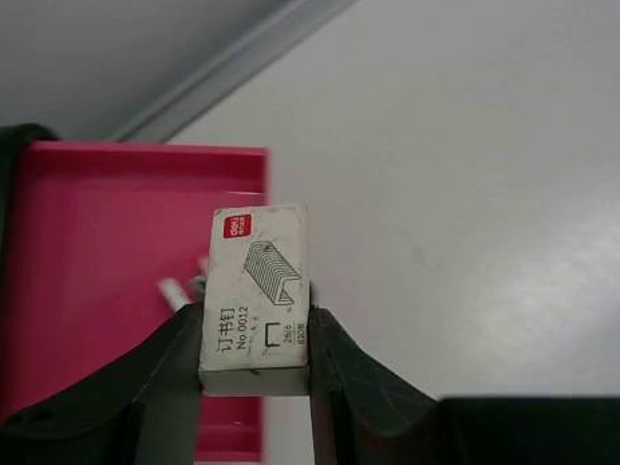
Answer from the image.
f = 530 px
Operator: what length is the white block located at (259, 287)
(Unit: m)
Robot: 0.054 m end to end.
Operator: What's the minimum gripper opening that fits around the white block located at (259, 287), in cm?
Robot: I'd estimate 2.9 cm.
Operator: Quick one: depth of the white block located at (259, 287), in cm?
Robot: Maybe 14.3 cm.
